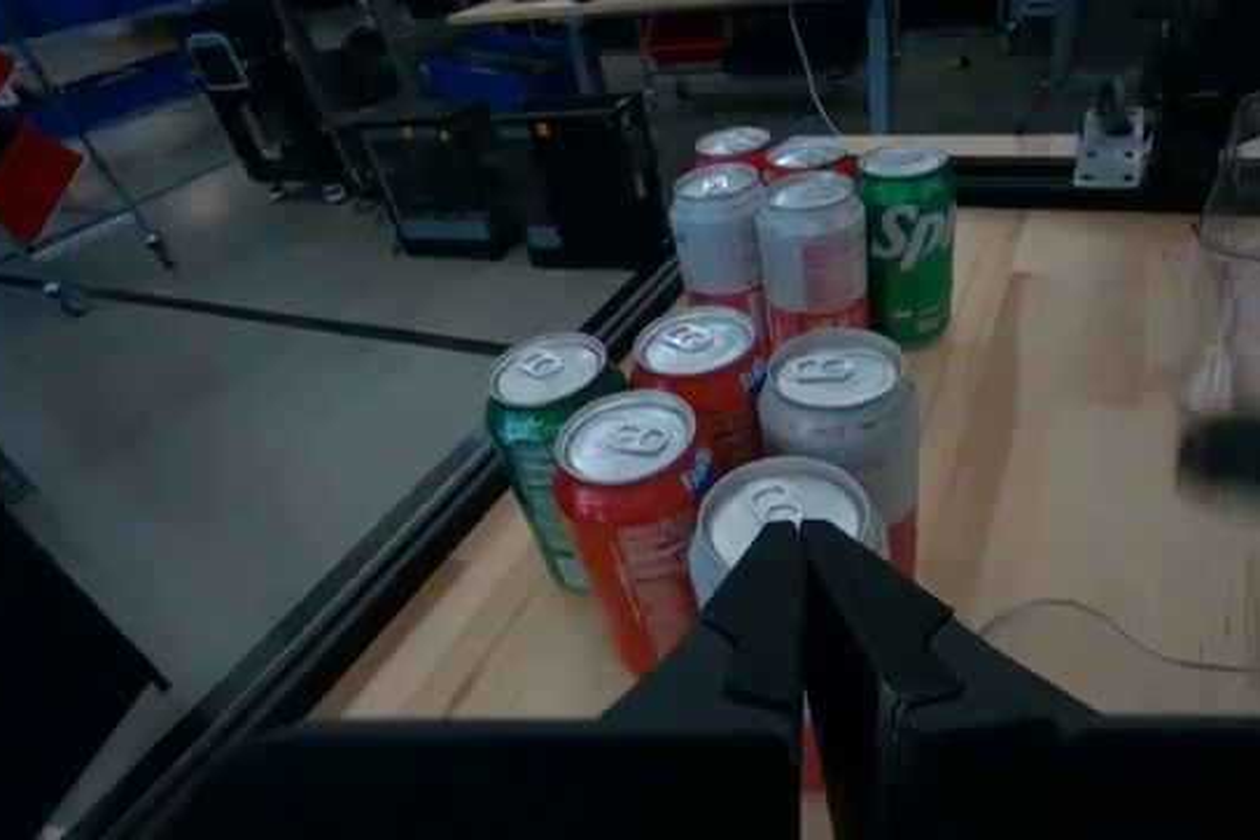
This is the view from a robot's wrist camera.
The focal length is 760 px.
Taking horizontal pixel position as a number rising toward the right, does the red can at (633, 477) score higher than the green can at (908, 194)?

No.

Suppose we store range-from-camera for the silver can at (841, 411) and the green can at (908, 194). Which gets the minimum of the two ranges, the green can at (908, 194) or the silver can at (841, 411)?

The silver can.

Measuring distance in pixels from the image's bottom edge, which of the green can at (908, 194) or the silver can at (841, 411) is farther?

The green can.

If the red can at (633, 477) were packed so it is in the same image column as the silver can at (841, 411), would that mean pushing it right?

Yes.

If the gripper traveled in a straight line from the camera to each object, which trip would be shorter, the silver can at (841, 411) or the green can at (908, 194)?

The silver can.

